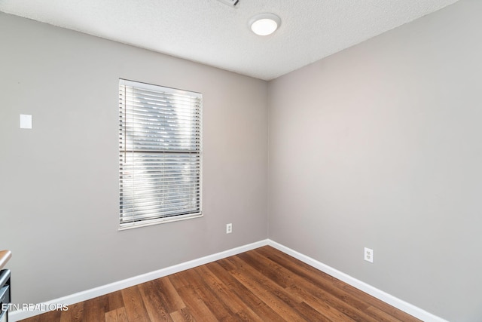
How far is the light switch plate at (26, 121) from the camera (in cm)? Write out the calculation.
Edge pixels: (25, 114), (25, 129)
Real size: about 12.0 cm
Size in pixels = 129 - 114 = 15 px
Focal length: about 220 px
Depth = focal length * real size / size in pixels = 220 * 12.0 / 15 = 176.0 cm
